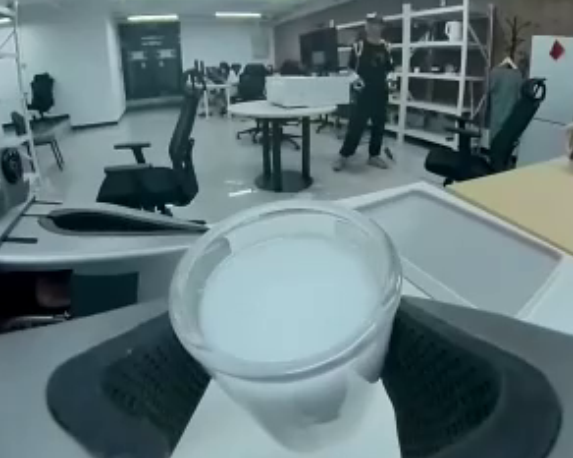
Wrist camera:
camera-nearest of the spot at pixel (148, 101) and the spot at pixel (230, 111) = spot at pixel (230, 111)
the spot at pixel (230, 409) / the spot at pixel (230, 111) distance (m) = 2.33
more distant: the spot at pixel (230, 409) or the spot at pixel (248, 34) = spot at pixel (248, 34)
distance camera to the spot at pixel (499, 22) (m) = 2.56
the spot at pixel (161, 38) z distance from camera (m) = 5.15
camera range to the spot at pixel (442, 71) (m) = 3.21
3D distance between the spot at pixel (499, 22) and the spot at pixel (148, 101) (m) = 6.73
